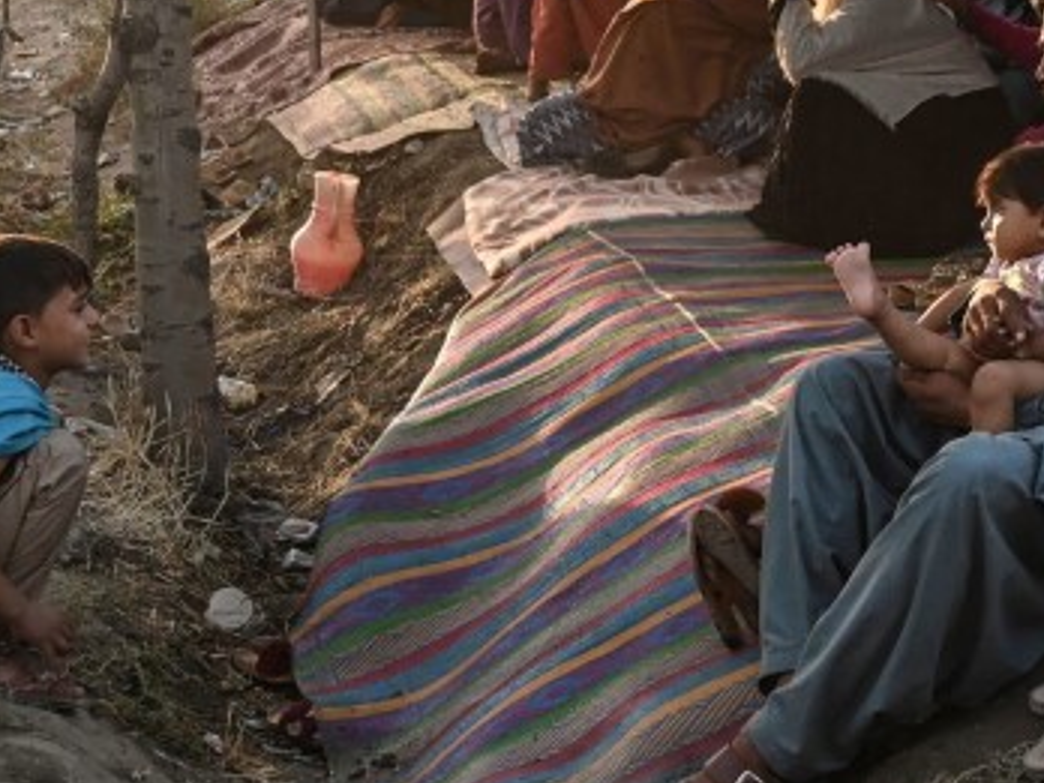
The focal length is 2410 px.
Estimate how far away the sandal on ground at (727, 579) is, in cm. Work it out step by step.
Opposite edges: (740, 486), (732, 652)
Physical span ≈ 30.3 cm
Span in pixels = √((740 - 732)² + (652 - 486)²) = 166 px
Depth = focal length · physical span / span in pixels = 2410 · 30.3 / 166 = 439.9 cm
